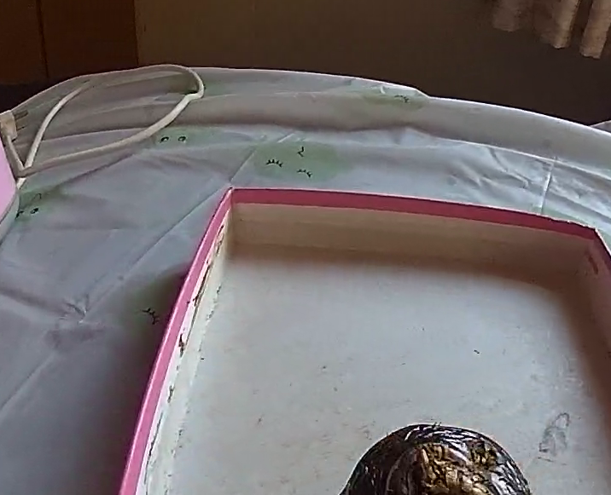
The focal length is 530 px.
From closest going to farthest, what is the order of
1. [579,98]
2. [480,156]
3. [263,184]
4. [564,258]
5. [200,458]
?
[200,458]
[564,258]
[263,184]
[480,156]
[579,98]

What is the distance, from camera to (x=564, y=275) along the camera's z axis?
0.247m

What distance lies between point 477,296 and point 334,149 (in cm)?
15.8

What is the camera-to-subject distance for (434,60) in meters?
1.223

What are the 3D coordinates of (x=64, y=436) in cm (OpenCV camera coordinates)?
(-9.8, 6.6, 18.2)

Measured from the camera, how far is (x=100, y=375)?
20.5 centimetres

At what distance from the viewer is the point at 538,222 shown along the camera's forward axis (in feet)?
0.809

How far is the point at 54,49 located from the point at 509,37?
114.7cm

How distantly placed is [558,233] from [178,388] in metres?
0.193

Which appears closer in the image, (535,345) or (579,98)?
(535,345)

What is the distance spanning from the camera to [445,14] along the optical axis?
1148mm

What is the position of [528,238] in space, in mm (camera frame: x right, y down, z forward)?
(111, -8, 248)

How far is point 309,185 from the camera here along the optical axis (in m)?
0.323

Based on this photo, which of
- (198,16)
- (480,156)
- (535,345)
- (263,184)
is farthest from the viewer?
(198,16)

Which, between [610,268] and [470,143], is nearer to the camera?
[610,268]

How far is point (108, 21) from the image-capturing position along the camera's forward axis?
142.8cm

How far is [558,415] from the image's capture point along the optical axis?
0.181 meters

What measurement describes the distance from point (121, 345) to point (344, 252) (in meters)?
0.115

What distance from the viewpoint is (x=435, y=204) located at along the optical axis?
252 millimetres

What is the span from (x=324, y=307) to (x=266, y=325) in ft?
0.090

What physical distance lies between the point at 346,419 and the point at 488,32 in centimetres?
117.4

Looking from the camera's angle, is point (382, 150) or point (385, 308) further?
point (382, 150)

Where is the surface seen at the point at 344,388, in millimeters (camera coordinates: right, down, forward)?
(14, 53, 193)
